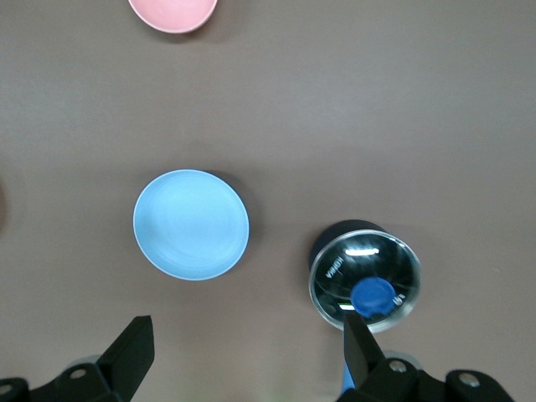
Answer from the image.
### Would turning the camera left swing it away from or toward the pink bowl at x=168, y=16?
toward

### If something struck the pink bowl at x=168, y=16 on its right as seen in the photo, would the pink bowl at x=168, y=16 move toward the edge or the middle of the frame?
the edge

